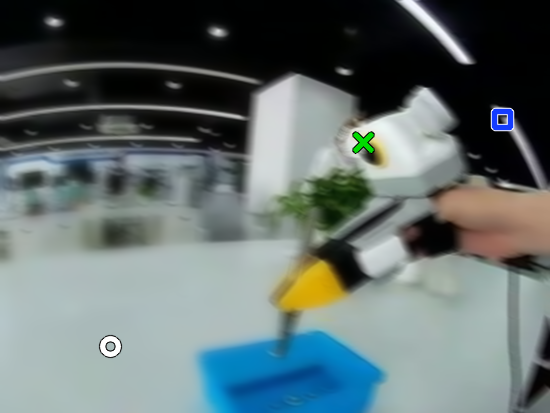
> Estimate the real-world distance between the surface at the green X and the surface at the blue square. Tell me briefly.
Around 4.348 meters, point to point.
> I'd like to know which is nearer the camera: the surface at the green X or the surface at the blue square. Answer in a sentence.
The surface at the green X is nearer the lens.
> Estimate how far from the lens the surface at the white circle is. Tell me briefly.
0.343 meters, roughly.
